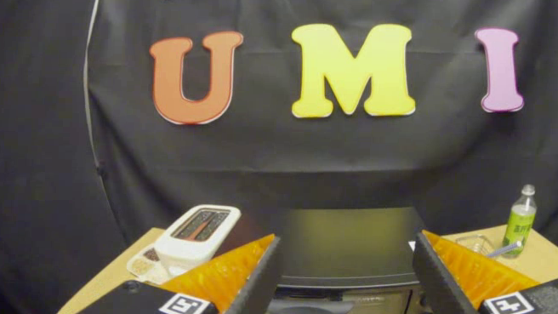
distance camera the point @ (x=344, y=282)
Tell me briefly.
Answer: Roughly 291 mm.
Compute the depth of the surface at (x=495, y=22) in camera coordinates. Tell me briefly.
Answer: 552 mm or so.
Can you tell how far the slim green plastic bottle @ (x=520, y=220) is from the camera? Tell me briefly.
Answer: Close to 393 mm.
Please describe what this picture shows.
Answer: A gripper with orange fingers faces a table holding a white container and a green bottle, with large coloured letters reading U, M and I on a black cloth backdrop behind it.
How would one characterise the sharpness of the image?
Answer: The image is somewhat soft and low in resolution, although the main objects remain recognisable.
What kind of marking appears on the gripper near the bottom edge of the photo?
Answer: Black-and-white square markers
